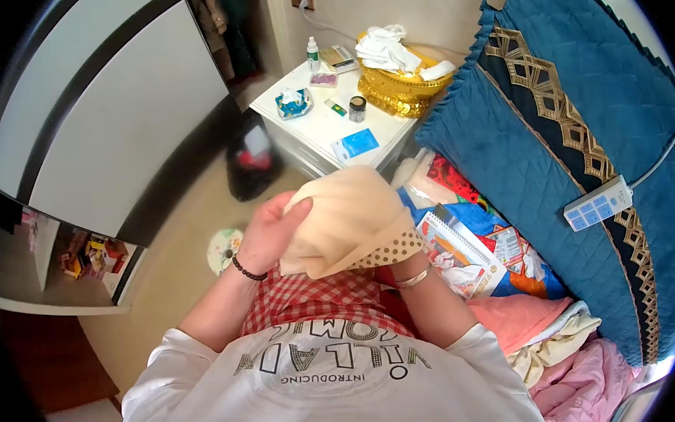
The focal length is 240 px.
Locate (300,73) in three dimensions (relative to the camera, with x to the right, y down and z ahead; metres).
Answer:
(-0.132, -0.481, 0.718)

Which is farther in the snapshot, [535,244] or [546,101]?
[535,244]

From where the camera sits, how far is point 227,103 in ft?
2.975

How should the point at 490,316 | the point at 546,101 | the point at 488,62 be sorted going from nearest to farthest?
the point at 546,101
the point at 488,62
the point at 490,316

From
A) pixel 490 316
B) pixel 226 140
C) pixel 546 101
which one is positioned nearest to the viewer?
pixel 546 101

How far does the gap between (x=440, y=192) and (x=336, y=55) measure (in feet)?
1.982

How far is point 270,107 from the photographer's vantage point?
68.3 centimetres

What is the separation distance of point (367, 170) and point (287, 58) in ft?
3.254

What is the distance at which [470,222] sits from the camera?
0.595 m

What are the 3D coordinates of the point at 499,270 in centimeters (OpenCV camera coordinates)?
(47.6, 17.3, 55.8)

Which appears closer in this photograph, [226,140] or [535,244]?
[535,244]

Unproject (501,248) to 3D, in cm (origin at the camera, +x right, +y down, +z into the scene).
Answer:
(48.3, 11.0, 57.0)

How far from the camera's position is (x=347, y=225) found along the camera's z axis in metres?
0.293

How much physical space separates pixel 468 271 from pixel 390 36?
0.697 m

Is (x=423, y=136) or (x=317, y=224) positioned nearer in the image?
(x=317, y=224)

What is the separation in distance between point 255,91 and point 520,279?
144.2 centimetres

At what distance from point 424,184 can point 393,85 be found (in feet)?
0.963

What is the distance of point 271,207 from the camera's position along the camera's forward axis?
28.9cm

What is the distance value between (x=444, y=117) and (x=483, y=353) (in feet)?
1.719

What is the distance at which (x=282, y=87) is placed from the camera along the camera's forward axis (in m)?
0.686

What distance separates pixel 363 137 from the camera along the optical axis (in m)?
0.650

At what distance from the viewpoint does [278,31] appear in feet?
2.669

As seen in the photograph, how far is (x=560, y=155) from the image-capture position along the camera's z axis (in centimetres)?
29.7
